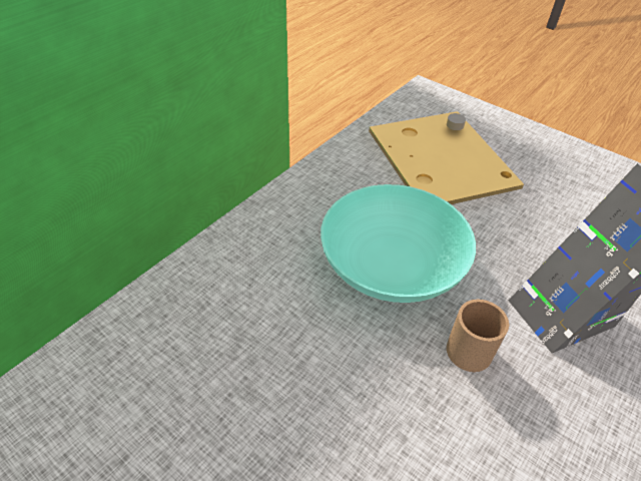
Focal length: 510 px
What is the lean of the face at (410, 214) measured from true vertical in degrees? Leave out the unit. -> 49
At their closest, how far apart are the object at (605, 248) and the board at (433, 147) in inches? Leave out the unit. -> 6
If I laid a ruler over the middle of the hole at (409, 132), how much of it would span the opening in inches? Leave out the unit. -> 1
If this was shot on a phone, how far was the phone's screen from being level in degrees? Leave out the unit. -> 43
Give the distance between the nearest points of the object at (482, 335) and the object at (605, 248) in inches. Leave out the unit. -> 2
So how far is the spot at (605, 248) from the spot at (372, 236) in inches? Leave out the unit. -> 11
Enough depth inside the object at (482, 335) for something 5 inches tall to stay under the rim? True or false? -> False.
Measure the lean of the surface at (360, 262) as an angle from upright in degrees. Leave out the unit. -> 85
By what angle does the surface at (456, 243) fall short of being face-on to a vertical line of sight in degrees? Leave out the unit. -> 50
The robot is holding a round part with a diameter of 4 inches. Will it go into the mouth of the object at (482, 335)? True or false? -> False.
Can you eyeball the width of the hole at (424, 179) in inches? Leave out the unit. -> 1
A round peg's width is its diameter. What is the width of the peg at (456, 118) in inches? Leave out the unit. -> 1
